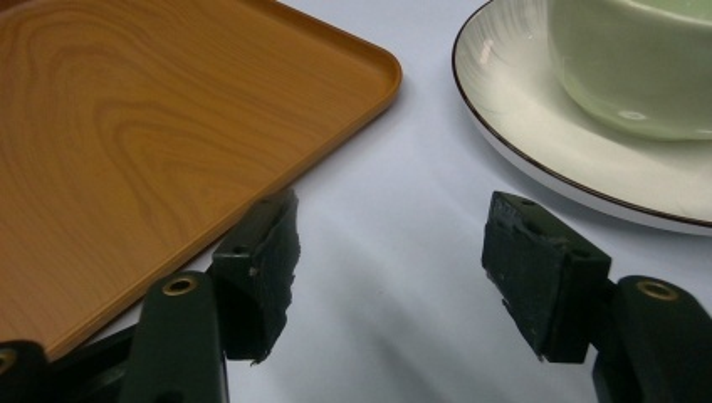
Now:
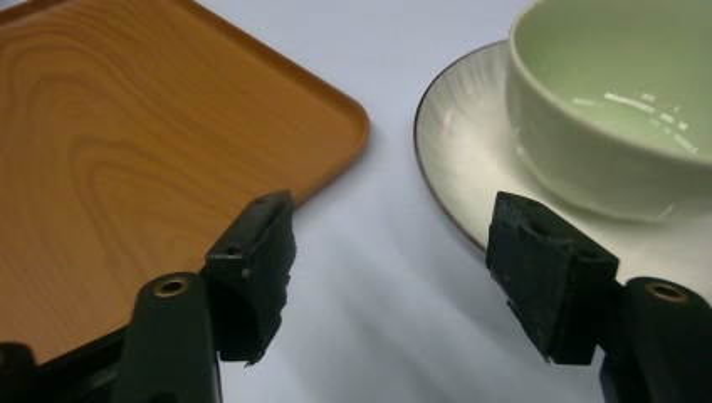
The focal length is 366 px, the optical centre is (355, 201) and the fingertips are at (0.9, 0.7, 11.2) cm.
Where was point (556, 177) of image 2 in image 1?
[610, 101]
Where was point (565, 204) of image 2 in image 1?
[616, 132]
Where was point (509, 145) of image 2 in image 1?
[551, 80]
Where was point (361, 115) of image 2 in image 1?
[392, 63]
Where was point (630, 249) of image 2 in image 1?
[688, 172]
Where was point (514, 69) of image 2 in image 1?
out of view
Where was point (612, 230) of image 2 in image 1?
[668, 155]
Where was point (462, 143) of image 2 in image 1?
[498, 84]
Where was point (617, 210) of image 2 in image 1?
[675, 130]
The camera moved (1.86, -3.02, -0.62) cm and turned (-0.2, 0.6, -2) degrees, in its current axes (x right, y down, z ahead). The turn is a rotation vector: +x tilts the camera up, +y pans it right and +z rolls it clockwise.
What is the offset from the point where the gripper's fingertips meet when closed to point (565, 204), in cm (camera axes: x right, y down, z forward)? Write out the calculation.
Match in image 1: (616, 132)
Lens distortion: small
Corrected for the turn = (616, 132) rotated by (0.2, -0.6, 2) degrees = (613, 140)
Parallax in y = 140 − 204 = -64 px
Pixels from centre = 140 − 201 = -61 px
Depth = (focal length × move down − pixels from centre × move ahead) ÷ parallax = (366 × (-3.02) − (-61) × (-0.62)) ÷ (-64) = (-1105.32 − 37.82) ÷ (-64) = -1143.14 ÷ (-64) = 17.9 cm
Right of the camera = (x − centre x) × depth ÷ focal length = (565 − 355) × 17.9 ÷ 366 = 10.3 cm
Down from the camera = (y − centre y) × depth ÷ focal length = (204 − 201) × 17.9 ÷ 366 = 0.1 cm
Offset = (right, down, depth) − fingertips = (10.3, 0.1, 17.9) − (0.9, 0.7, 11.2) = (9.4, -0.6, 6.7) cm
Between the fingers? no
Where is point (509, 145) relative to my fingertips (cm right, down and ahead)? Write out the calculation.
Match in image 1: (551, 80)
Lens distortion: small
Corrected for the turn = (551, 80) rotated by (0.2, -0.6, 2) degrees = (550, 86)
Parallax in y = 86 − 145 = -59 px
Pixels from centre = 86 − 201 = -115 px
Depth = (focal length × move down − pixels from centre × move ahead) ÷ parallax = (366 × (-3.02) − (-115) × (-0.62)) ÷ (-59) = (-1105.32 − 71.3) ÷ (-59) = -1176.62 ÷ (-59) = 19.9 cm
Right of the camera = (x − centre x) × depth ÷ focal length = (509 − 355) × 19.9 ÷ 366 = 8.4 cm
Down from the camera = (y − centre y) × depth ÷ focal length = (145 − 201) × 19.9 ÷ 366 = -3.0 cm
Offset = (right, down, depth) − fingertips = (8.4, -3.0, 19.9) − (0.9, 0.7, 11.2) = (7.5, -3.7, 8.7) cm
Between the fingers? no
